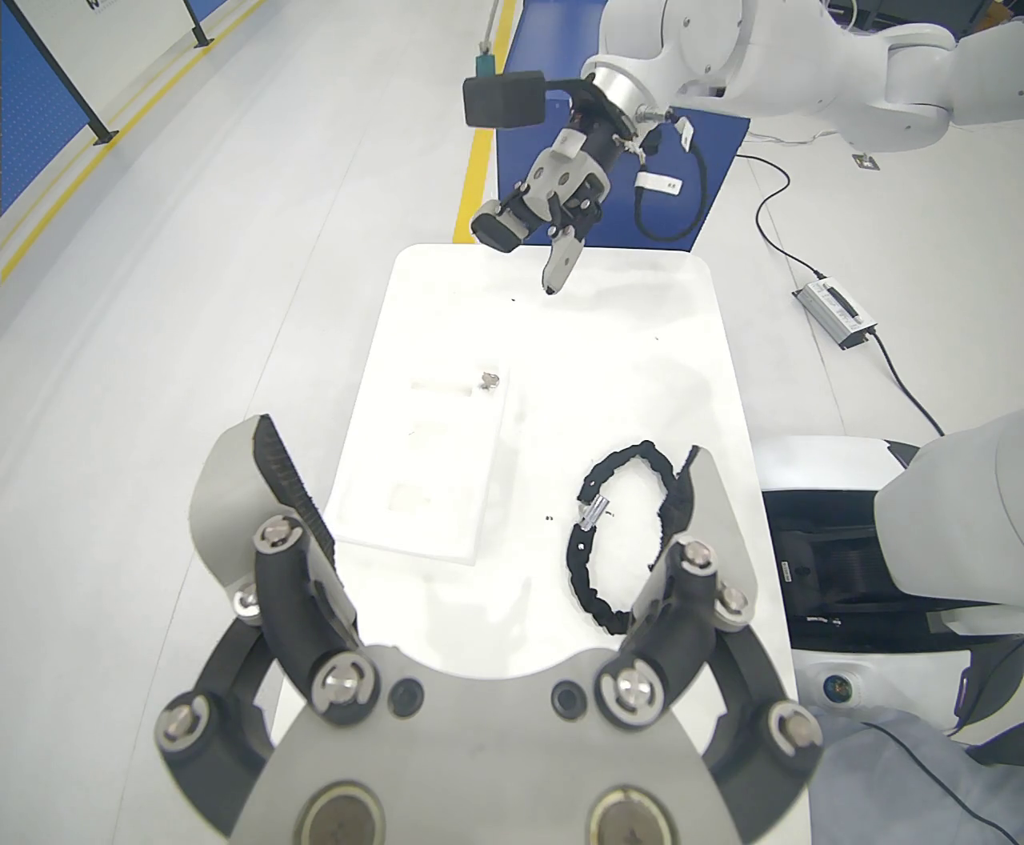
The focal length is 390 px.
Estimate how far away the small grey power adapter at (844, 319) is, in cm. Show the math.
Actual size ≈ 28.7 cm
Edges: (811, 282), (864, 341)
Size in pixels = √((864 - 811)² + (341 - 282)²) = 79 px
Distance from the camera = focal length · actual size / size in pixels = 390 · 28.7 / 79 = 141.7 cm
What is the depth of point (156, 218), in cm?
185.2
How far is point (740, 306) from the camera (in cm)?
146.1
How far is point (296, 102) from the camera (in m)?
2.302
